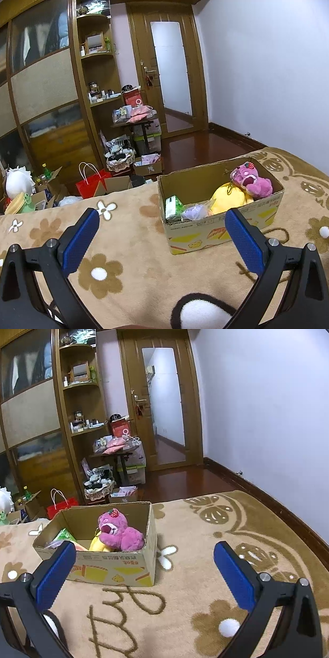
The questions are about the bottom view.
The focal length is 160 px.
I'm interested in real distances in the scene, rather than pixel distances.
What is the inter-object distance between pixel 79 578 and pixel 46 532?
0.13 meters

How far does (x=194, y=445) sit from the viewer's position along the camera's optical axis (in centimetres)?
212.1

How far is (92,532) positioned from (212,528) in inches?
12.47

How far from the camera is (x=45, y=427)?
1.05m

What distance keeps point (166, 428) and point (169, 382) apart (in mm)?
626

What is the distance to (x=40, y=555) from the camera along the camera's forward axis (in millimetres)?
252

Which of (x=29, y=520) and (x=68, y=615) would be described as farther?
(x=29, y=520)

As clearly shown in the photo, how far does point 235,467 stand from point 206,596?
160.1 centimetres

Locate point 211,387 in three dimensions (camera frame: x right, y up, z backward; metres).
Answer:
(0.596, 1.229, -1.578)

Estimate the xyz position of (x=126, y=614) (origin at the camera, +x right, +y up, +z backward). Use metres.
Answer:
(-0.061, -0.215, -0.227)

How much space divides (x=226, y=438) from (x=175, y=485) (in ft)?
2.58

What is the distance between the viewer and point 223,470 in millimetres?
1846

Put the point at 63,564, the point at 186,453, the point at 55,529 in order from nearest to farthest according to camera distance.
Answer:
1. the point at 63,564
2. the point at 55,529
3. the point at 186,453

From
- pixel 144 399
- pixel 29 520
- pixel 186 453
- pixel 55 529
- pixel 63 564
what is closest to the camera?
pixel 63 564

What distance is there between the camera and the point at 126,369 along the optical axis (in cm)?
148.3

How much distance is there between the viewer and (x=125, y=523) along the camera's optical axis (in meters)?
0.28

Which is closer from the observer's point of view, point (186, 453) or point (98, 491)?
point (98, 491)

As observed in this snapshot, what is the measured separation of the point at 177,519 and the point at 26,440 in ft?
4.94

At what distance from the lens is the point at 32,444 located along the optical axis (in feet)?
3.78

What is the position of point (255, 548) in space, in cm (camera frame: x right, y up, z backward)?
(22.0, -12.8, -33.0)

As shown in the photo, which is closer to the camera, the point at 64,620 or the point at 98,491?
the point at 64,620

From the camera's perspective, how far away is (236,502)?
20.89 inches

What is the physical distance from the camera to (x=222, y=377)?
1333 mm
